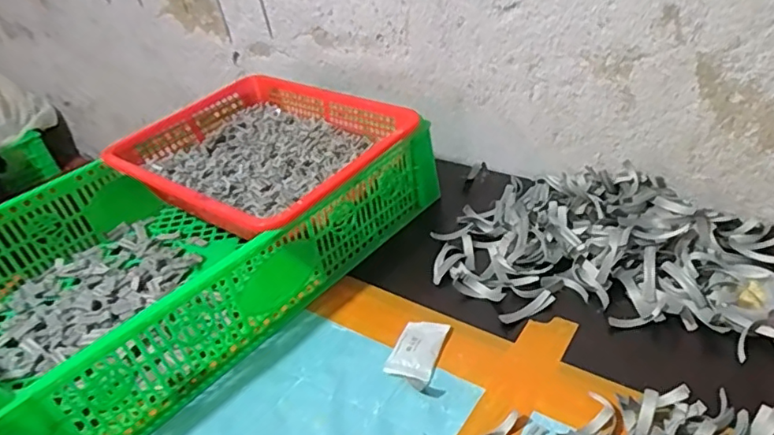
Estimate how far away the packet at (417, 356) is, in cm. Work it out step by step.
Edges: (445, 323), (413, 387)
Actual size ≈ 6.2 cm
Size in pixels = √((445 - 413)² + (387 - 323)²) = 72 px
Focal length ≈ 570 px
Depth = focal length × actual size / size in pixels = 570 × 6.2 / 72 = 49.1 cm
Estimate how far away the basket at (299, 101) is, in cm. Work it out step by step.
Edges: (101, 157), (421, 119)
Actual size ≈ 36.4 cm
Size in pixels = √((421 - 101)² + (157 - 119)²) = 322 px
Depth = focal length × actual size / size in pixels = 570 × 36.4 / 322 = 64.4 cm
